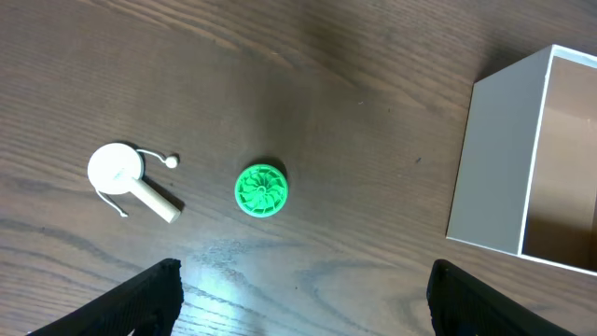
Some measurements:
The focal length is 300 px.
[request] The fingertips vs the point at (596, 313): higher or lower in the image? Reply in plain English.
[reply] In the image, the fingertips appear higher than the point at (596, 313).
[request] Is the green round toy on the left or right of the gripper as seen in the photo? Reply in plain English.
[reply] Going by the photo, left.
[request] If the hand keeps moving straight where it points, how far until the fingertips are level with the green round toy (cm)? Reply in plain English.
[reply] 18.9cm ahead.
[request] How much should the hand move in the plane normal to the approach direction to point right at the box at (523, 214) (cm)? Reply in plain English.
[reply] Shift 18.4cm to the right and 7.0cm down.
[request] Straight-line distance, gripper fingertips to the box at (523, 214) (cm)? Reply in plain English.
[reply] 23.8cm away.
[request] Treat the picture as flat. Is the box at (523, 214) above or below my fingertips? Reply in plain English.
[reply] In the picture, the box at (523, 214) is above the fingertips.
